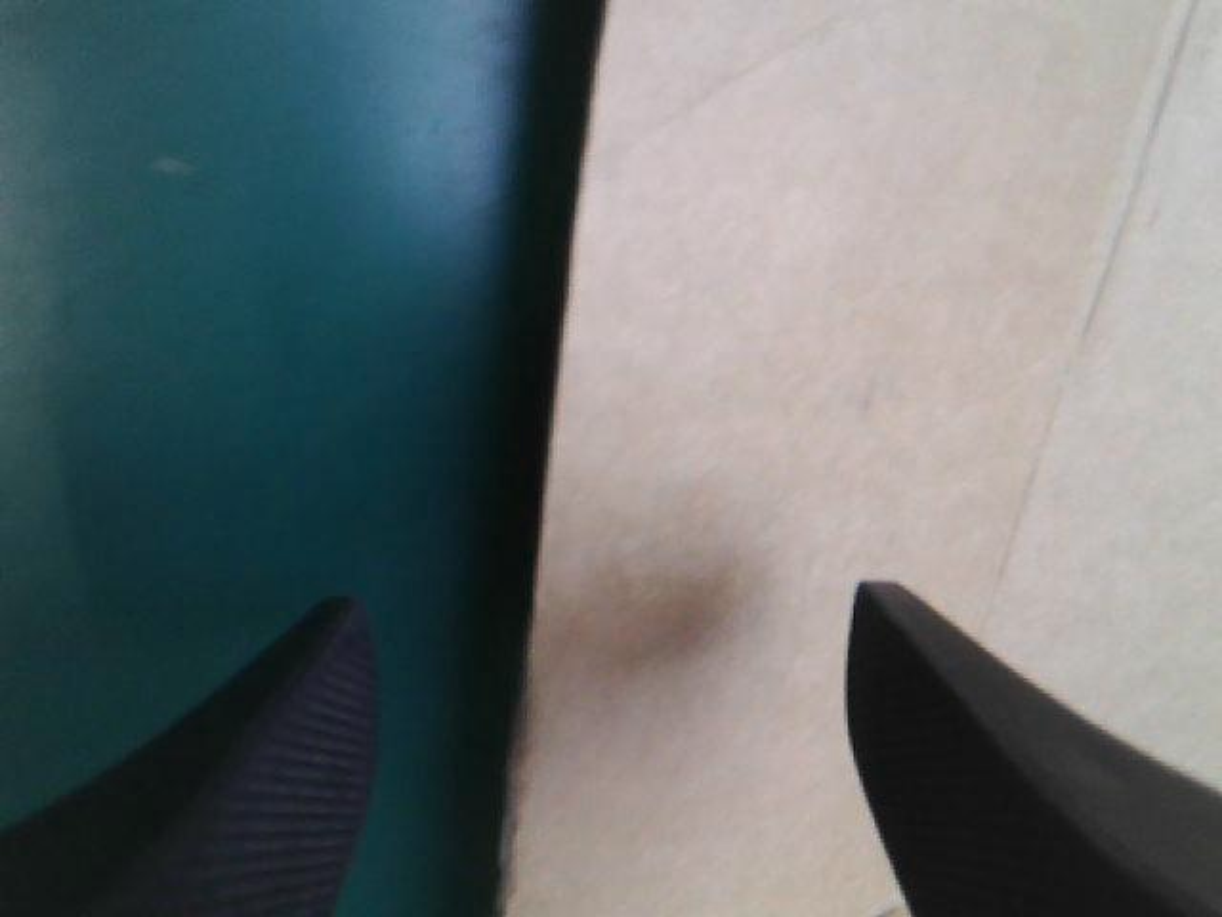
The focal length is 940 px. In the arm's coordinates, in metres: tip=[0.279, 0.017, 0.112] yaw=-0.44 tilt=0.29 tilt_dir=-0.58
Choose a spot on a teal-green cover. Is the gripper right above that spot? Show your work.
Teal-green cover: at (287, 214)
Where the gripper would land: (567, 563)
Offset right in the picture ≈ -0.032 m
Offset up in the picture ≈ 0.051 m
Picture right, in the arm's axes = (cos(yaw), sin(yaw)) = (cos(-0.44), sin(-0.44)) = (0.905, -0.426)
Picture up, in the arm's axes = (-sin(yaw), cos(yaw)) = (0.426, 0.905)
Move = offset right × picture right + offset up × picture up = -0.032 × (0.905, -0.426) + 0.051 × (0.426, 0.905) = (-0.007, 0.060) m
Goal = tip + move = (0.279, 0.017) + (-0.007, 0.060) = (0.272, 0.077) m
Length of the move = √((-0.007)² + 0.060²) = 0.060 m
Lined up (within 0.02 m)? 0.060 ≥ 0.02, so no
